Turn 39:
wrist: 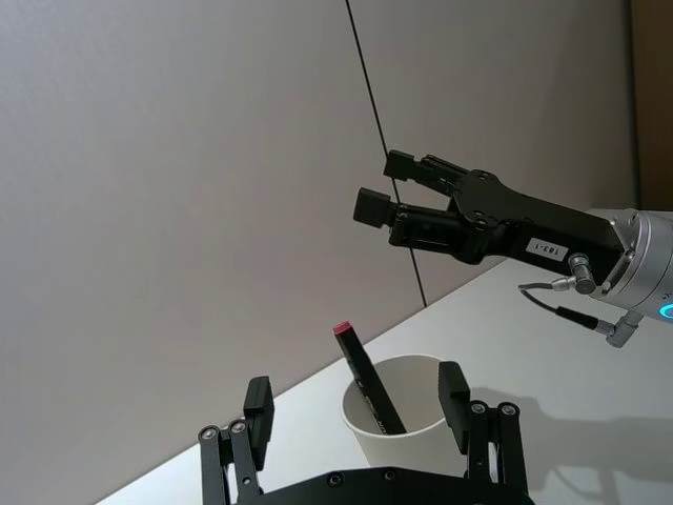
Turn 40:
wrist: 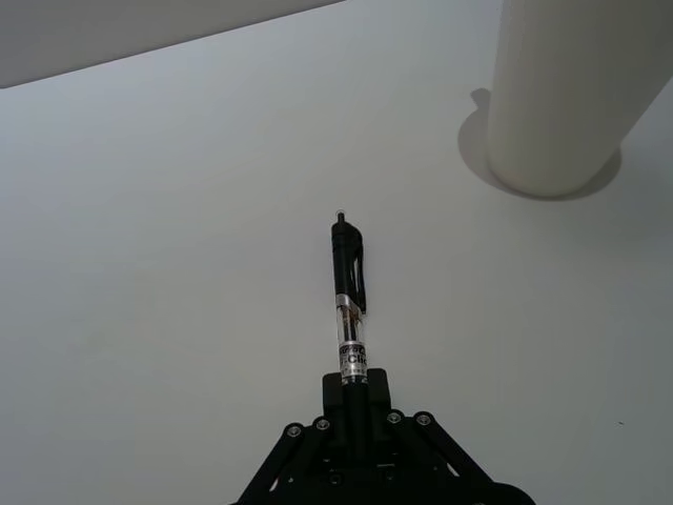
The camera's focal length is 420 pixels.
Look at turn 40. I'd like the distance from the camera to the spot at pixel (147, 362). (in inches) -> 7.4 in.
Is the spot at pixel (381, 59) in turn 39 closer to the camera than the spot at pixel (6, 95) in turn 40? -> Nope.
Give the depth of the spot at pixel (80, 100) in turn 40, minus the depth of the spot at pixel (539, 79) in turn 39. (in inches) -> -13.4 in.
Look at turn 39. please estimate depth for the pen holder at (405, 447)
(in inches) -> 10.1 in.
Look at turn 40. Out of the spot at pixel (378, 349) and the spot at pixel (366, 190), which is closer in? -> The spot at pixel (378, 349).
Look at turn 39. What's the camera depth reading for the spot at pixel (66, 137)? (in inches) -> 15.1 in.
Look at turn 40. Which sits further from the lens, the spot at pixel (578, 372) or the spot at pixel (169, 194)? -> The spot at pixel (169, 194).
